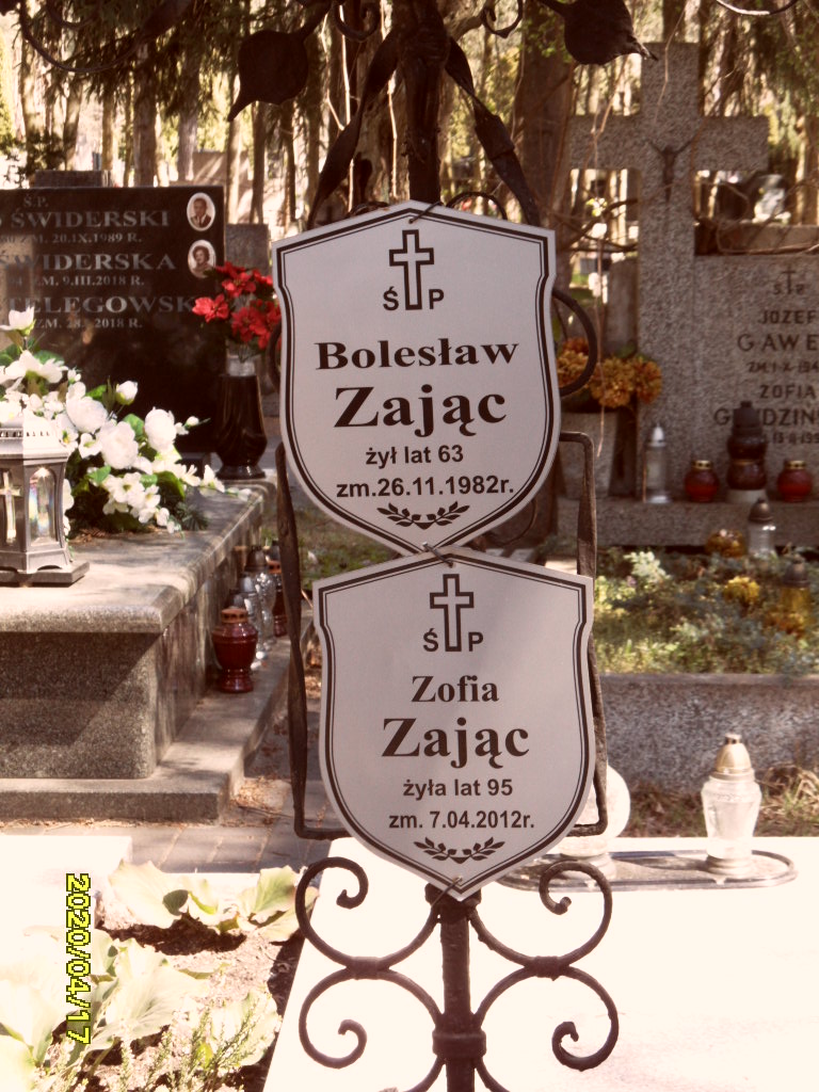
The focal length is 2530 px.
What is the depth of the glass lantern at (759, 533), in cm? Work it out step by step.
Edges: (760, 498), (761, 561)
Physical span ≈ 18.9 cm
Apparent span = sqrt((761 - 760)^2 + (561 - 498)^2) = 63 px
Distance = focal length * physical span / apparent span = 2530 * 18.9 / 63 = 759.0 cm
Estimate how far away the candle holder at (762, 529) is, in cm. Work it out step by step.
Edges: (762, 498), (762, 560)
Physical span ≈ 18.8 cm
Apparent span = 560 - 498 = 62 px
Distance = focal length * physical span / apparent span = 2530 * 18.8 / 62 = 767.2 cm
